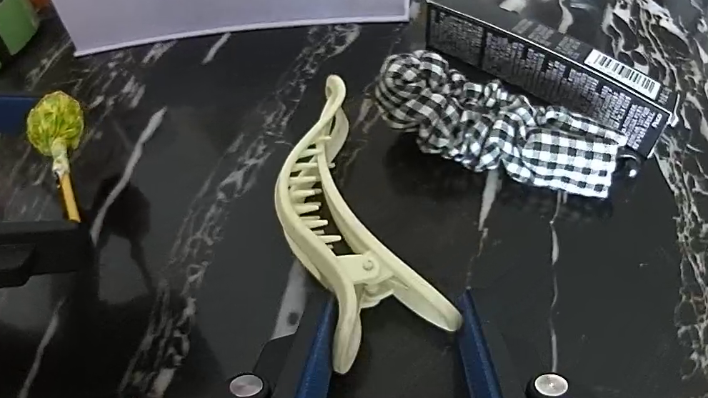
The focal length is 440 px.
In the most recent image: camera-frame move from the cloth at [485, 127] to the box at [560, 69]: 3.6 cm to the right, 2.7 cm up and 1.9 cm forward
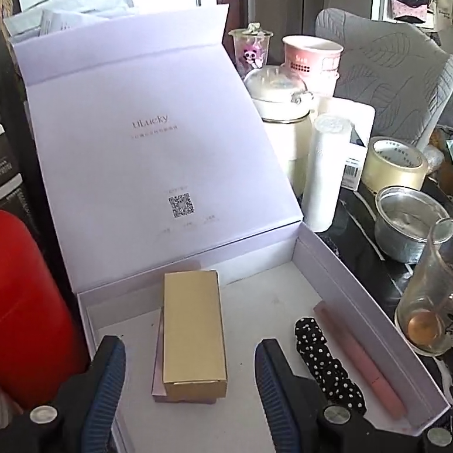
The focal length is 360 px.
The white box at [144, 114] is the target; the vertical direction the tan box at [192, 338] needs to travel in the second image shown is up.
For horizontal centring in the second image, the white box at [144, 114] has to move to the right.
